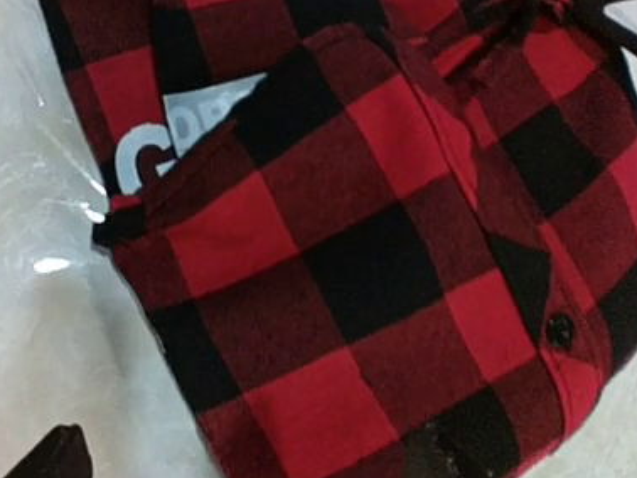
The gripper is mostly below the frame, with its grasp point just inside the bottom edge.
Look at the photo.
### The plaid shirt seen at [427, 229] on the left side of the tool? Return a boolean.
false

### Along the gripper's pointing direction, would the plaid shirt seen at [427, 229] lie beyond a 60 mm advance? Return a boolean.
true

